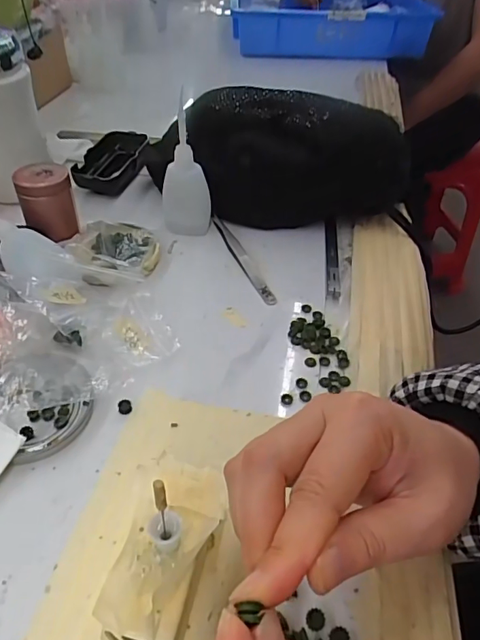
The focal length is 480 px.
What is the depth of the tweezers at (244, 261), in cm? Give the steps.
Edge pixels: (213, 216), (273, 305)
Real size across the view ~ 9.5 cm
Size in the image = sqrt((273 - 213)**2 + (305 - 216)**2) = 107 px
Depth = focal length * real size / size in the image = 480 * 9.5 / 107 = 42.6 cm
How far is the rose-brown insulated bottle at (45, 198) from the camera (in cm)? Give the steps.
Edge pixels: (37, 163), (57, 242)
Real size across the view ~ 7.1 cm
Size in the image = sqrt((57 - 37)**2 + (242 - 163)**2) = 81 px
Depth = focal length * real size / size in the image = 480 * 7.1 / 81 = 42.1 cm
